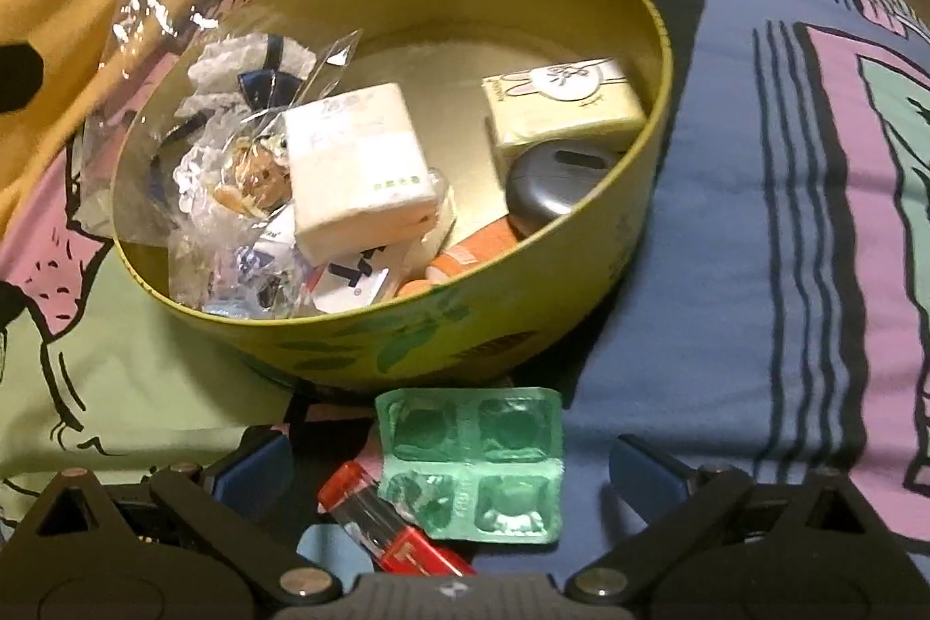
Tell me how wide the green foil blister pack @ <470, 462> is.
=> 6.9 cm.
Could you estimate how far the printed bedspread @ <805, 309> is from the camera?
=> 17.7 cm.
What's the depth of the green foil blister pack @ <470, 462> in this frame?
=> 18.6 cm.
